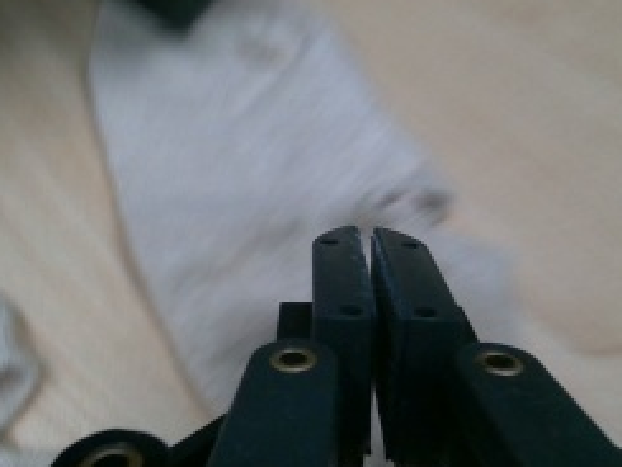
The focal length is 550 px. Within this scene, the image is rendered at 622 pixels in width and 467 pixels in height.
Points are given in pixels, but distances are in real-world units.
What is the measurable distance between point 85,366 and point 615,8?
0.23 meters

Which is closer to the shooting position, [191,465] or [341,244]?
[191,465]

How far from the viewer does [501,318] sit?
14.1 cm

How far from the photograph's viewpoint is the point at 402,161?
0.554 ft

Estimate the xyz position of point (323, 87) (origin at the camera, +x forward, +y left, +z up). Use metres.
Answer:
(0.186, -0.004, 0.048)

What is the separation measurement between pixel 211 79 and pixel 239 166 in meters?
0.04

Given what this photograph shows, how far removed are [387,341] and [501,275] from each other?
0.254 feet

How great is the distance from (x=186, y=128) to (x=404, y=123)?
0.07 m

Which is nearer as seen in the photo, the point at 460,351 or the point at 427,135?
the point at 460,351

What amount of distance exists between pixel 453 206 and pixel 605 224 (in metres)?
0.05

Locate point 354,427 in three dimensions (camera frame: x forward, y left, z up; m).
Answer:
(0.078, -0.006, -0.028)

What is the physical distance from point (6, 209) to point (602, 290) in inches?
6.46

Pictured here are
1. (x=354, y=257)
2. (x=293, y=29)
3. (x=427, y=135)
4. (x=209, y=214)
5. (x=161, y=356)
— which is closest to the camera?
(x=354, y=257)

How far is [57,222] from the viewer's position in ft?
0.49

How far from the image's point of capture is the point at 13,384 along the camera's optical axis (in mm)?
123

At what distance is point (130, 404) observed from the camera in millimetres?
123

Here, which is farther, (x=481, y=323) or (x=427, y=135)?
(x=427, y=135)

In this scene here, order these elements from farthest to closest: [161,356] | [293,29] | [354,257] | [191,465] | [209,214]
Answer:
1. [293,29]
2. [209,214]
3. [161,356]
4. [354,257]
5. [191,465]

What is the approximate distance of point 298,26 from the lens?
20.2 centimetres

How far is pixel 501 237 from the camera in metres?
0.16

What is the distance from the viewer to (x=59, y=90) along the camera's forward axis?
0.18m

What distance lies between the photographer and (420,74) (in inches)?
7.57

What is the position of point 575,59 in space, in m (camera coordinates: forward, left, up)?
(0.204, -0.097, 0.064)
